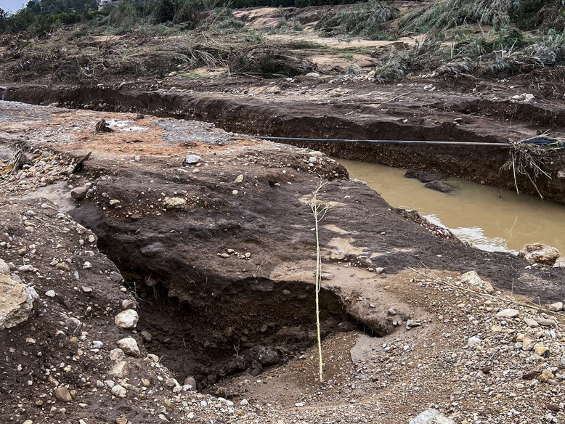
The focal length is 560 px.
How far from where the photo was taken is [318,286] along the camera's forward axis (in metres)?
3.86

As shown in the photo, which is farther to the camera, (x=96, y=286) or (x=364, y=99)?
(x=364, y=99)

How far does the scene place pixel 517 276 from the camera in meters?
3.99

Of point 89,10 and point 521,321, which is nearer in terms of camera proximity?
point 521,321

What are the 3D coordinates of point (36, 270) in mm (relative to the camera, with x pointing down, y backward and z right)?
(353, -3305, -1483)

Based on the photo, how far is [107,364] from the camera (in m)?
2.90

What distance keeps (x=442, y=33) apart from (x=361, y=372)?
10576mm

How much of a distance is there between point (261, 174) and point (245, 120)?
4.66 metres

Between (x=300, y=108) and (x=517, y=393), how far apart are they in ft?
23.9

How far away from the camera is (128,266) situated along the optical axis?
4.15 meters

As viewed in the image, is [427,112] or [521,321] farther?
[427,112]

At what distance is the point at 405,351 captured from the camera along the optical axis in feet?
10.6

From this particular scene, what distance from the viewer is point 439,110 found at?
840 cm

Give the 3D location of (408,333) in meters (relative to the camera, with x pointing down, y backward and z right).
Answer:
(0.73, -3.35, 0.76)

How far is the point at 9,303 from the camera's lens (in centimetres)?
279

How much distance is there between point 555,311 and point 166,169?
3303 mm

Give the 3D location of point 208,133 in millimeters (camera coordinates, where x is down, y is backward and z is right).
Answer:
(-945, -6681, -888)

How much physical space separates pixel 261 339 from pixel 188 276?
2.29 feet

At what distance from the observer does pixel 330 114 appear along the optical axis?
354 inches

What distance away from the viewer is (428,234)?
4657mm

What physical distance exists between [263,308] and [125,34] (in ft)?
55.5

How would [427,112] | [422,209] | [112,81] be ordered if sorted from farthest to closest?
[112,81] > [427,112] > [422,209]

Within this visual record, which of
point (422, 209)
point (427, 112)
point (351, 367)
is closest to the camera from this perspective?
point (351, 367)
